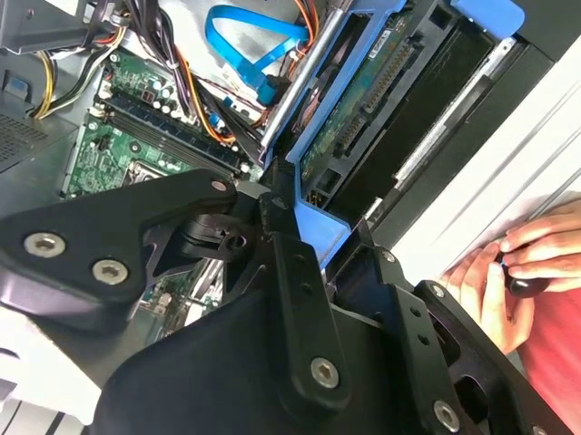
farther-by the spot at pixel [490, 219] vs the spot at pixel [288, 265]:
33.9 centimetres
depth of the spot at pixel [424, 329]:
9.0 centimetres
front-most of the spot at pixel [557, 245], the spot at pixel [293, 333]:
The spot at pixel [293, 333]
